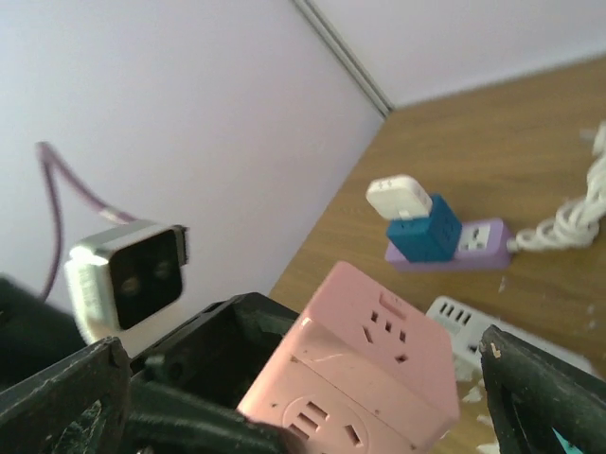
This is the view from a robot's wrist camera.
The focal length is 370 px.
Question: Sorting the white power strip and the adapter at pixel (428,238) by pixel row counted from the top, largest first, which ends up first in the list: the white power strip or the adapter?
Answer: The white power strip

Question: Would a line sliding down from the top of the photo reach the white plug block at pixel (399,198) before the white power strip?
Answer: Yes

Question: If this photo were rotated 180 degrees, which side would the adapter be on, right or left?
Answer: Left

